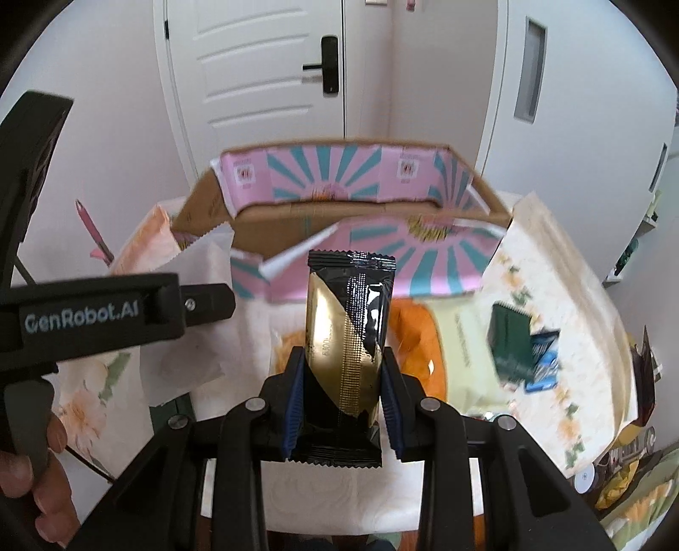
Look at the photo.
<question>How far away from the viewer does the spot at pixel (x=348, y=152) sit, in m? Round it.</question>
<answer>Around 0.30 m.</answer>
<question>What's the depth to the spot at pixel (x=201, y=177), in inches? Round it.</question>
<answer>10 in.</answer>
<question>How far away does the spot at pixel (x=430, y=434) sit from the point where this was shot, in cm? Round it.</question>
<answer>About 7 cm.</answer>
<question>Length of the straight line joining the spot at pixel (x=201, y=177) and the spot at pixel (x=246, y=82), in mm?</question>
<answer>roughly 931 mm</answer>
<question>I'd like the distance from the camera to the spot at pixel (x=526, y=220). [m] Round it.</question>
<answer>0.33 m, roughly.</answer>
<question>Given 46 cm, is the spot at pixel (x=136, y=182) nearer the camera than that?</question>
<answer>No</answer>
